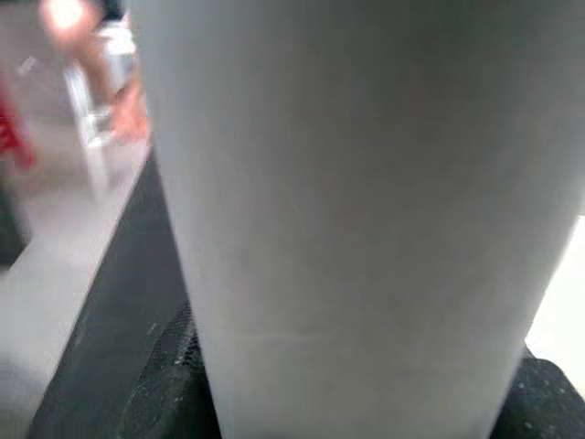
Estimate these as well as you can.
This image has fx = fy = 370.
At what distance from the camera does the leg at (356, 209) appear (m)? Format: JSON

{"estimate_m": 0.048}

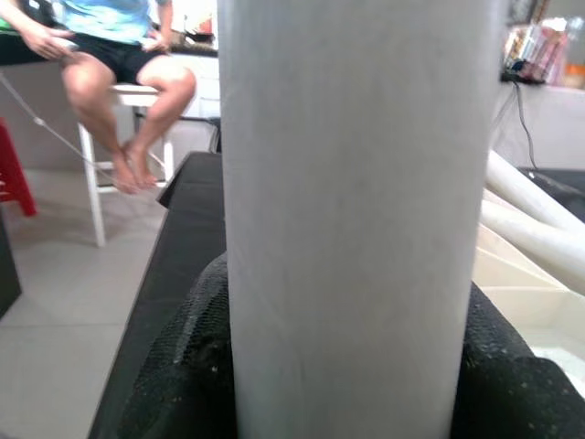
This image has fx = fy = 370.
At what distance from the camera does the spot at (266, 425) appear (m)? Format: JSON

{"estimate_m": 0.058}

